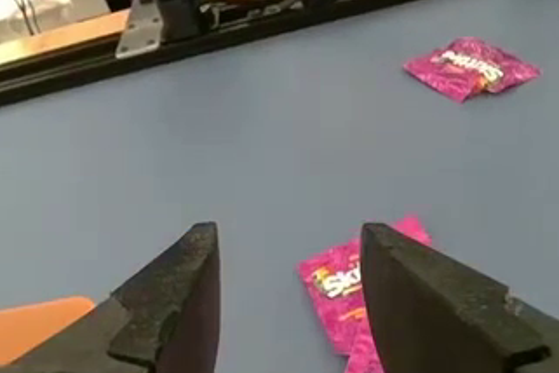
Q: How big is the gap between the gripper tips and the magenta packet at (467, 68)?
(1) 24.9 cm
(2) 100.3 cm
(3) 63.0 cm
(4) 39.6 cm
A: 4
